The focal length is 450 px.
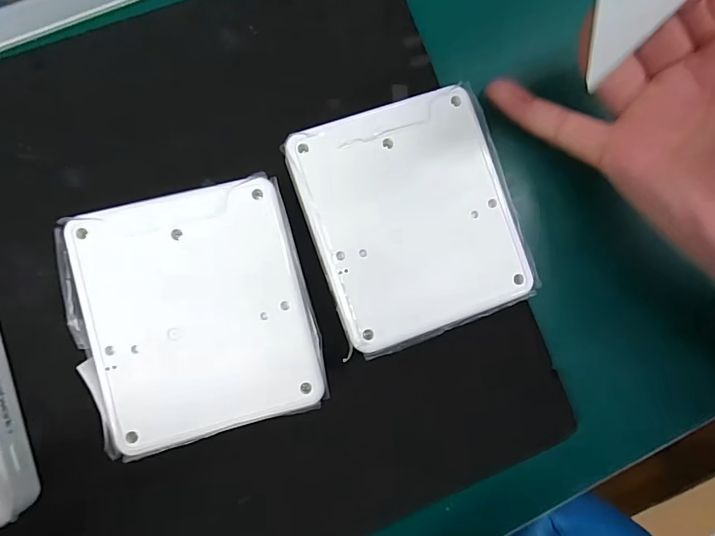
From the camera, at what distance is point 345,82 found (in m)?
0.204

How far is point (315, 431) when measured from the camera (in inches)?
7.74

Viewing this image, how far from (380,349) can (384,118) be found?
96 mm

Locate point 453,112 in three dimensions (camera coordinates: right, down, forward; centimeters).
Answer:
(4.1, -6.6, 19.1)

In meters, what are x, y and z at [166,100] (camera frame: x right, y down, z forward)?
(-0.083, -0.073, 0.197)

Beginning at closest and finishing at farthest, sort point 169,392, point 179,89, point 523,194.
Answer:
point 169,392
point 179,89
point 523,194

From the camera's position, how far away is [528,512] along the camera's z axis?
0.212 meters

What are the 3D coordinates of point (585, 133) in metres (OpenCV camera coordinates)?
(0.100, -0.059, 0.197)

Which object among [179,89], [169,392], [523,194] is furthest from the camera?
[523,194]

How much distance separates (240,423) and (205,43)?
0.529ft

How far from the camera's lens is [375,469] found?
0.648 ft

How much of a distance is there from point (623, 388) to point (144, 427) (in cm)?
22.0

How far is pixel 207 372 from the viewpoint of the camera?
17.7 centimetres

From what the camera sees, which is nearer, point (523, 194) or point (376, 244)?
point (376, 244)

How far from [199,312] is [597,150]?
180mm

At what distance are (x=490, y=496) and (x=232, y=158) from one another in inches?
7.77

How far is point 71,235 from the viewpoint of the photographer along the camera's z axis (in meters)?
0.173

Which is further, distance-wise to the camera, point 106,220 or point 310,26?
point 310,26

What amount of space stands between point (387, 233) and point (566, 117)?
9.9cm

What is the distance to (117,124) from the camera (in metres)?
0.196

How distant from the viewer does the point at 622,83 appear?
0.191 metres

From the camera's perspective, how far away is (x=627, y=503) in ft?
3.213
